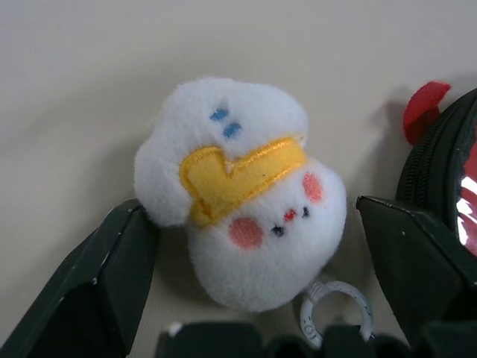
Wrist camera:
length (the plush charm): 6.8 centimeters
breadth of the plush charm: 4.6 centimeters
camera range to the plush charm: 7.7 centimeters
